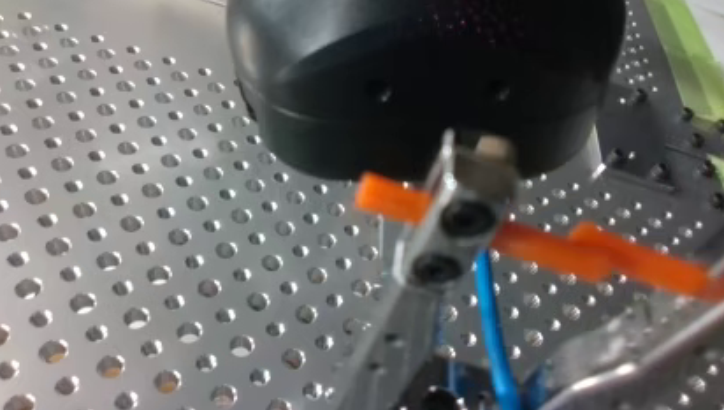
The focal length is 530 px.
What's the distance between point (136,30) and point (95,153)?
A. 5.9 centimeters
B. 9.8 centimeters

B.

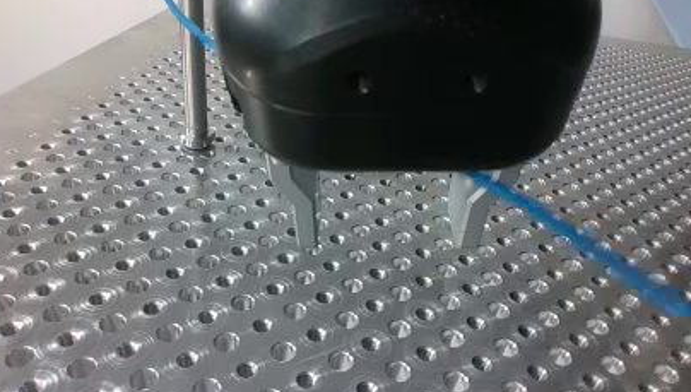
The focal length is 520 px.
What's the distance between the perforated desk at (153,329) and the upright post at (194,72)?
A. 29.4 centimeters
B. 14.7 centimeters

B.

